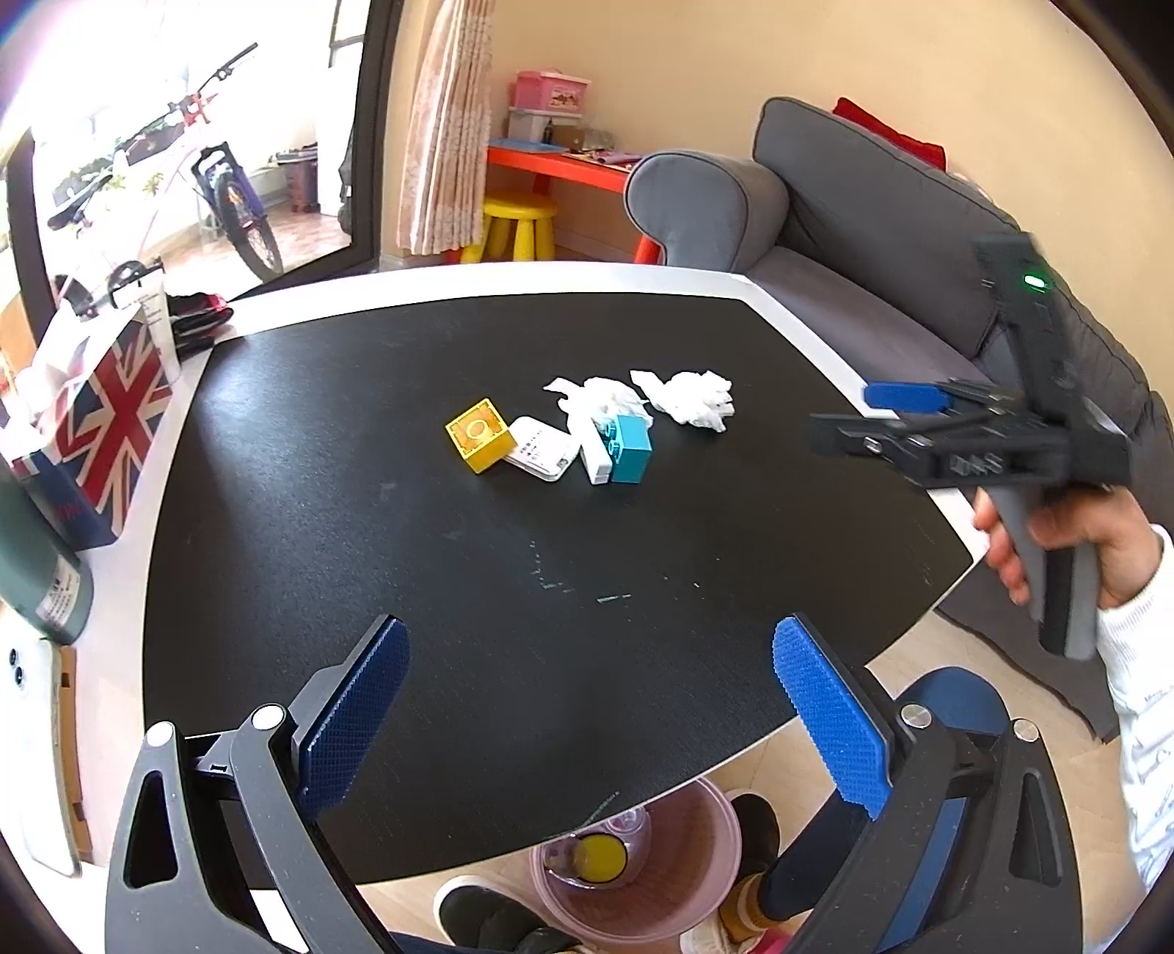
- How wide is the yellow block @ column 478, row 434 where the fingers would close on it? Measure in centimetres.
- Around 3.3 cm across.
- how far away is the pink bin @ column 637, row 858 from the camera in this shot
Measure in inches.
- The pink bin @ column 637, row 858 sits about 18.4 in away.
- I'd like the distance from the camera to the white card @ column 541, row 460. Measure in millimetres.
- Looks like 280 mm.
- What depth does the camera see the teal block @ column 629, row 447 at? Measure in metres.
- Roughly 0.269 m.
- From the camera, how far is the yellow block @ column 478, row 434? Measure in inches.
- I'd say 10.3 in.
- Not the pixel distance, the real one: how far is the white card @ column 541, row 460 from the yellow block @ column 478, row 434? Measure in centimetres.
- It comes to 4.3 cm.
